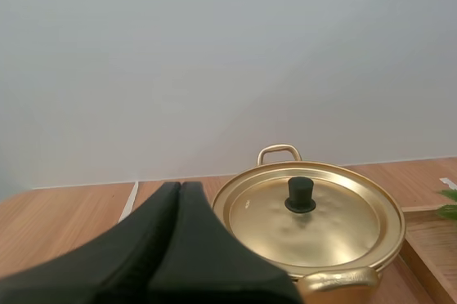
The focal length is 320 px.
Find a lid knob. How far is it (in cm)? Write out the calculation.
Location: (299, 202)
Edge pixels: (300, 176), (300, 212)
Span in the image = 212 - 176 = 36 px
Physical span ≈ 3.3 cm
Distance from the camera = focal length · physical span / span in the image = 320 · 3.3 / 36 = 29.3 cm
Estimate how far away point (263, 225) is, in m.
0.282
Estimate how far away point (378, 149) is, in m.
0.503
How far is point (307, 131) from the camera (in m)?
0.493
